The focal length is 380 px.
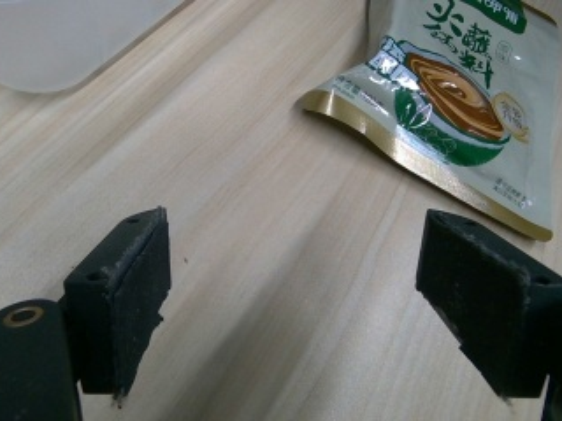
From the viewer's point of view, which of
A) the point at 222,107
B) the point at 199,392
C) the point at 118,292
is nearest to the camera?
the point at 118,292

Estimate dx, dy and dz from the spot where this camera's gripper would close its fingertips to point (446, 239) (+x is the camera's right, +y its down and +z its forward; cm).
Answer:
(3.4, -0.1, -2.5)

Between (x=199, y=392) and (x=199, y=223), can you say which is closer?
(x=199, y=392)

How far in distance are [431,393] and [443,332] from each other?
2.3 centimetres

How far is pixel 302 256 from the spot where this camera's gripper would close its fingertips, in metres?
0.034

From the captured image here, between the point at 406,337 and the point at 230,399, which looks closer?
the point at 230,399

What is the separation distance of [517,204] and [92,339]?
180 millimetres

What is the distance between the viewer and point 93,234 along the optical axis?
0.130 meters

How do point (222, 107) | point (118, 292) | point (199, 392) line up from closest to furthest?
point (118, 292) < point (199, 392) < point (222, 107)

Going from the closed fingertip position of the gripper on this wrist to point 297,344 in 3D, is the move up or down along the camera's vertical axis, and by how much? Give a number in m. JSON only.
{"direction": "down", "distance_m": 0.039}

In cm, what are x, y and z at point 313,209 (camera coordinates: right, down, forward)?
(1.3, 0.0, 15.6)

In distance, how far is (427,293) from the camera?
97 millimetres

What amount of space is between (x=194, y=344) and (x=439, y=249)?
81mm

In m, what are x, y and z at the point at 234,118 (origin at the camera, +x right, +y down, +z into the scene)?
(-0.020, -0.040, 0.164)

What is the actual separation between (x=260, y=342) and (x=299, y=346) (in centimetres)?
1.4

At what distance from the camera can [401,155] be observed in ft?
0.547

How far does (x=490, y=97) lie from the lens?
0.192 m

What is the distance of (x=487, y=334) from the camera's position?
0.253 ft

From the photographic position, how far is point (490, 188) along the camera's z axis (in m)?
0.175

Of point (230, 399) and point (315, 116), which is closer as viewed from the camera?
point (230, 399)

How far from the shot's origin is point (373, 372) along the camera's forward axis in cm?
13.5

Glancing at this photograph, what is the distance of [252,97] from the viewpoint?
0.561 ft

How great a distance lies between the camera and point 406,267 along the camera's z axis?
0.156m

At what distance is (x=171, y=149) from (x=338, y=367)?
0.103m

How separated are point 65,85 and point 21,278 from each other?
0.248ft

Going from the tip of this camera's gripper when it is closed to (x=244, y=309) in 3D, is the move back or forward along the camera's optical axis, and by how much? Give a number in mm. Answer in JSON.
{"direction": "forward", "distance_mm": 19}

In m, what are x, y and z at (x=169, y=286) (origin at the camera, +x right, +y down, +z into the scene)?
(-0.030, 0.021, 0.102)
